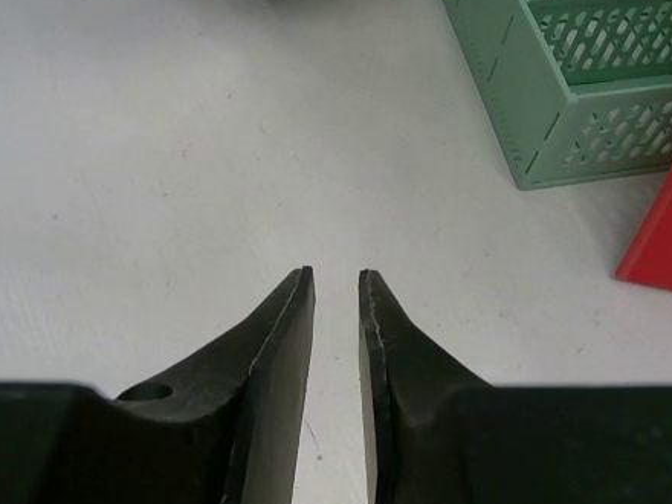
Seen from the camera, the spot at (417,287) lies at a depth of 14.0 in.
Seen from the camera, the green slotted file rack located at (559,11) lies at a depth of 14.6 in.
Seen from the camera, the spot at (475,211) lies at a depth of 15.0 in.
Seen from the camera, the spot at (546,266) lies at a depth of 14.4 in.
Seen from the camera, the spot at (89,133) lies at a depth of 15.7 in.
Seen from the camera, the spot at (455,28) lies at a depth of 17.9 in.
